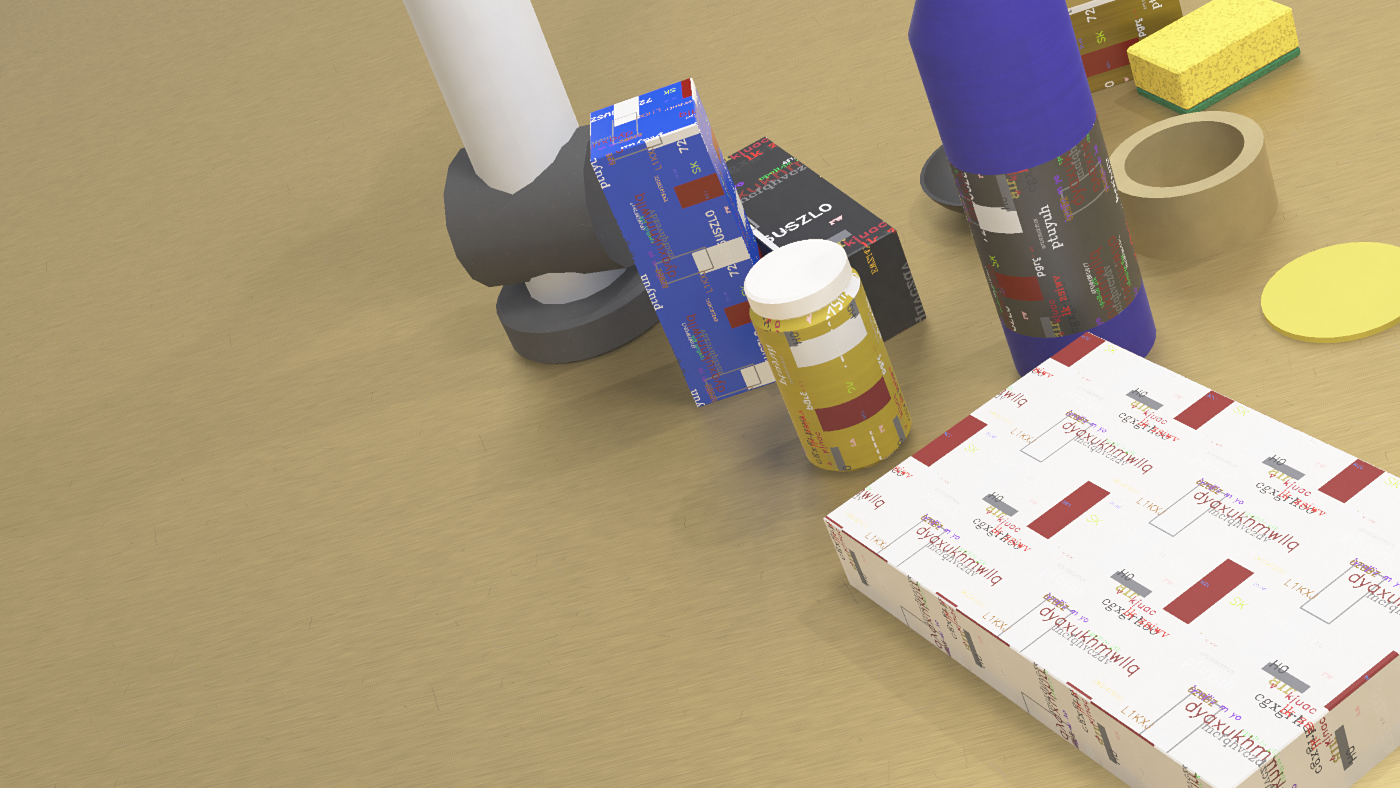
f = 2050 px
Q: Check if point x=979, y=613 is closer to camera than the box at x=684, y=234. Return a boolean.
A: true
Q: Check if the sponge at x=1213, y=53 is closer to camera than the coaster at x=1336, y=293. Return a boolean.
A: false
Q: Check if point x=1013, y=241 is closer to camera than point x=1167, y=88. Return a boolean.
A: true
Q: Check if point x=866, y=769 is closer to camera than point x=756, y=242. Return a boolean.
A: true
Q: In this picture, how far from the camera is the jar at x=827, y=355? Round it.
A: around 1.2 metres
